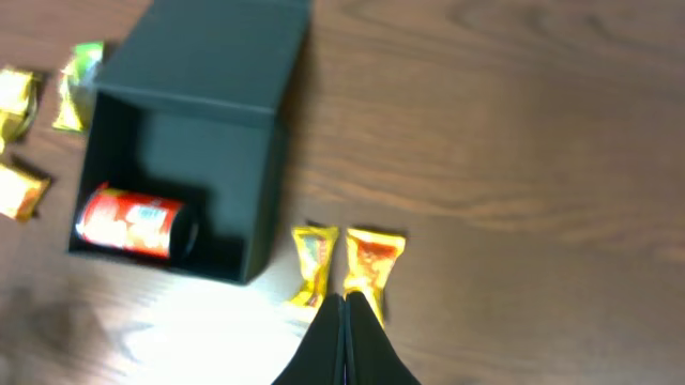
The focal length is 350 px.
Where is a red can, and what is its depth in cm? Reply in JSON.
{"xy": [134, 222], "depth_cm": 37.0}
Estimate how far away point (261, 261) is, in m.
0.403
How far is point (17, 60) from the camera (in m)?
0.459
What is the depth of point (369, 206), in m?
0.431
